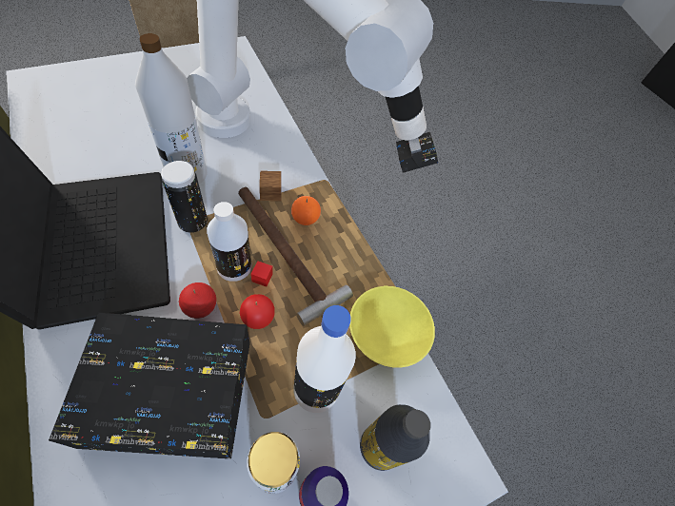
Judging from the image, how far is the block at x=270, y=185 from the bowl at x=392, y=326 in cm? 38.1
Which sits further from the lens, the block at x=270, y=185 or pixel x=188, y=437? block at x=270, y=185
I'm wondering how far pixel x=544, y=178 is from pixel x=188, y=437. Give it in cm. 224.3
What's the range from the camera to pixel x=61, y=221 in cm? 77.8
